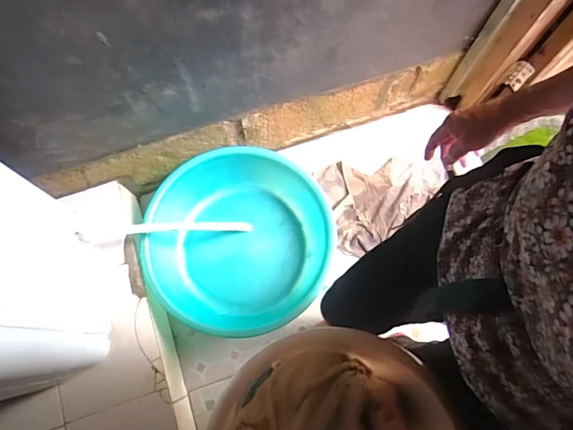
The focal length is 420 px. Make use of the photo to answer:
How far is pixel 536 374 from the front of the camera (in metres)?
0.366

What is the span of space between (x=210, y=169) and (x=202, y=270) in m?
0.301

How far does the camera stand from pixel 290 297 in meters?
1.213

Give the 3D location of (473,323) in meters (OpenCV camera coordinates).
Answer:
(0.179, 0.105, 0.410)

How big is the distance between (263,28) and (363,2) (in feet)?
0.657

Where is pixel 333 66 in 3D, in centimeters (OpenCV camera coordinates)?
(11.1, -35.3, 100.8)

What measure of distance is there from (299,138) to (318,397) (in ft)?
2.811

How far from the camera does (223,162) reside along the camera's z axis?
1.203 metres

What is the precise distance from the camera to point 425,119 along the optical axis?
4.476ft

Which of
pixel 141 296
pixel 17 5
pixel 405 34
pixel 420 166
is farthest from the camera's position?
pixel 420 166

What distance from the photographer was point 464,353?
442 millimetres

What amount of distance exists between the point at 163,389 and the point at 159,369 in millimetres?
52

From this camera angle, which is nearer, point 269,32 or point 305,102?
point 269,32

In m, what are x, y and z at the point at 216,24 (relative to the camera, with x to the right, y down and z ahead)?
(-0.129, -0.353, 0.777)

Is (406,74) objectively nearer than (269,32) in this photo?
No

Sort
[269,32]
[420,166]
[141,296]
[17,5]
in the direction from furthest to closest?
[420,166] > [141,296] > [269,32] > [17,5]

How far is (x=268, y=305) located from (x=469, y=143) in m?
0.807

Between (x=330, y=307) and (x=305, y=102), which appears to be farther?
(x=305, y=102)

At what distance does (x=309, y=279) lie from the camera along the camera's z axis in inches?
48.28

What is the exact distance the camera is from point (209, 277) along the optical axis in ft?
4.089

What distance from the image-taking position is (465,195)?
1.547ft

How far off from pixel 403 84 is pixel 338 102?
0.198 meters

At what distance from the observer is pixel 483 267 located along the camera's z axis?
16.02 inches
